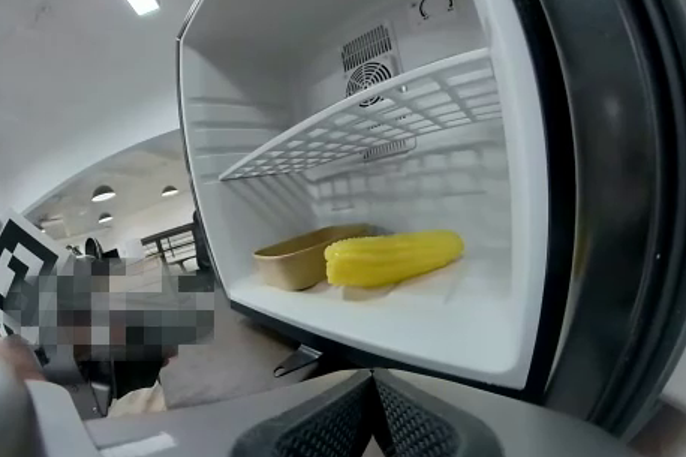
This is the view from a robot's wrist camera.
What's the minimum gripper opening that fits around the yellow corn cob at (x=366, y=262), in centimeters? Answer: ~4.6 centimeters
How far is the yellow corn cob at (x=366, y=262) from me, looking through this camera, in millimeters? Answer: ~216 millimeters
